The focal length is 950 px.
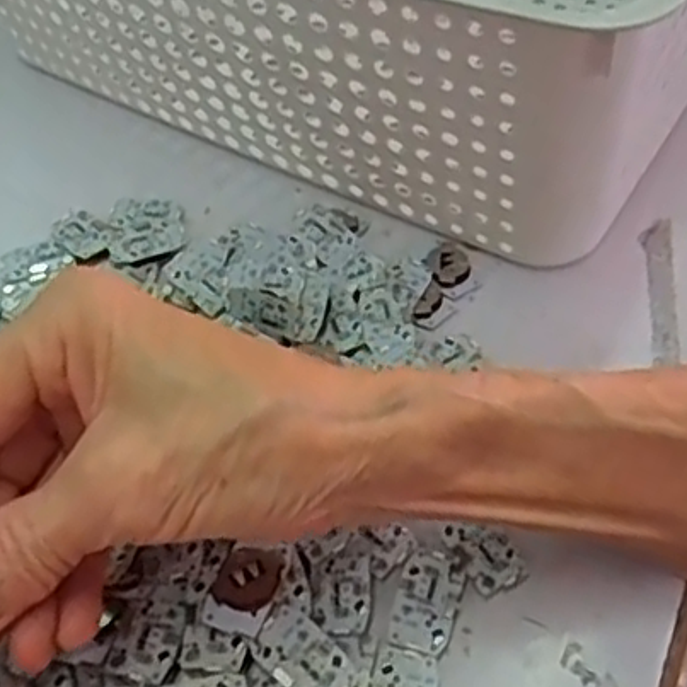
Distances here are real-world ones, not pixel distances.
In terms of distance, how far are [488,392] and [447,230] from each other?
0.14 metres

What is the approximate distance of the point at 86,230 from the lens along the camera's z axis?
390 mm

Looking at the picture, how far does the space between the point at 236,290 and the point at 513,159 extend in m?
0.11

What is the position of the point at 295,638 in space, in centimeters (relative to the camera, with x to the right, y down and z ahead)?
(-1.3, 8.1, 27.5)

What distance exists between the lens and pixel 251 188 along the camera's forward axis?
408mm

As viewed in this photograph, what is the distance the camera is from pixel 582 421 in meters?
0.25

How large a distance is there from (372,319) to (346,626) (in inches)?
4.27

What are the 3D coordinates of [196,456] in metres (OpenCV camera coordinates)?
(-0.033, 0.025, 0.221)

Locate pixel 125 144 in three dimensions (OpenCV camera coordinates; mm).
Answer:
(-100, -92, 431)

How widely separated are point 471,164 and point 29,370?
0.17 m

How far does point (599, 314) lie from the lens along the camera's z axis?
351 mm

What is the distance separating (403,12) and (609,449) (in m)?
0.14

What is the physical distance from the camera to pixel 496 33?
273mm

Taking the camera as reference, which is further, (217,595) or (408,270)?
(408,270)

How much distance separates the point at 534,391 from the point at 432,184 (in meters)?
0.12

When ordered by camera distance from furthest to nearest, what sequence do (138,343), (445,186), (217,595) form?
1. (445,186)
2. (217,595)
3. (138,343)

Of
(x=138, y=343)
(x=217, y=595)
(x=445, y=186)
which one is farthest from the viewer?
(x=445, y=186)

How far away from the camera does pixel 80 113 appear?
44.7cm

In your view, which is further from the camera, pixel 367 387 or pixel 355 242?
pixel 355 242

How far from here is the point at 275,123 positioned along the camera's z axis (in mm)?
373

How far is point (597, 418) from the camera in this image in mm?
253

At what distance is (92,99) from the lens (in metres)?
0.45

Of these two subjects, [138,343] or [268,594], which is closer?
[138,343]
